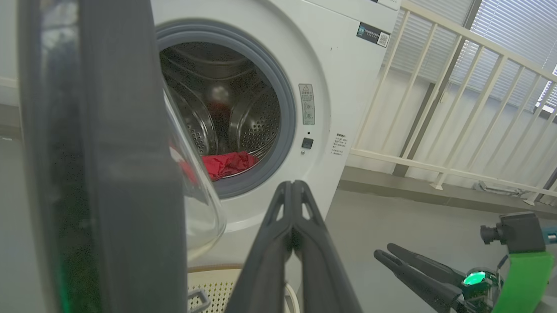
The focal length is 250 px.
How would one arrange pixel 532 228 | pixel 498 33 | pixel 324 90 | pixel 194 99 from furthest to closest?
pixel 498 33 → pixel 194 99 → pixel 324 90 → pixel 532 228

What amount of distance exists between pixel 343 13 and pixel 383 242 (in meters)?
0.992

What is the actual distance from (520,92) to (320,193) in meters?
1.929

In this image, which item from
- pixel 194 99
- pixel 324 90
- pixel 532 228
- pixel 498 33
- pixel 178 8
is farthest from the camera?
pixel 498 33

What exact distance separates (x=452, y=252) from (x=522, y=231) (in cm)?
120.7

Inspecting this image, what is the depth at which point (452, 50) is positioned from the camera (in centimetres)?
140.5

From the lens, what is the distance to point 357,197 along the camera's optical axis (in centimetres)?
147.6

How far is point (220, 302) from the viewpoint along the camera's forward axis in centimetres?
58.6

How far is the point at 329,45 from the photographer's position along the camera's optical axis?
438mm

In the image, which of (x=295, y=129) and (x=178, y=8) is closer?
(x=178, y=8)

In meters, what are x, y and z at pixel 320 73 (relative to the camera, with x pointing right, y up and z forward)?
(0.081, 0.155, 0.463)

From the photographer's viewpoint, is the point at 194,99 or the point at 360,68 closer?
the point at 360,68

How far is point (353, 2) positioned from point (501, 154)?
207.1 centimetres

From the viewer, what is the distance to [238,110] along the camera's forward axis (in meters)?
0.820

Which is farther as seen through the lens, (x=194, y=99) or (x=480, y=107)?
(x=480, y=107)

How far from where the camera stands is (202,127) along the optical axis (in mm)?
831

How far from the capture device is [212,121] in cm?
82.8

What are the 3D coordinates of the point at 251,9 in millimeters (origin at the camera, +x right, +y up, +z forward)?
(-45, 243, 414)

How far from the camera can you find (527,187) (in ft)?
6.115

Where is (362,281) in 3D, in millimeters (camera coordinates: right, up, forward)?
(299, -446, 832)

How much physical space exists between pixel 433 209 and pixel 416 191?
0.522 ft

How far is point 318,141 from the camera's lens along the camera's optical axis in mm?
524

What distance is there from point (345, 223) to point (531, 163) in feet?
6.089
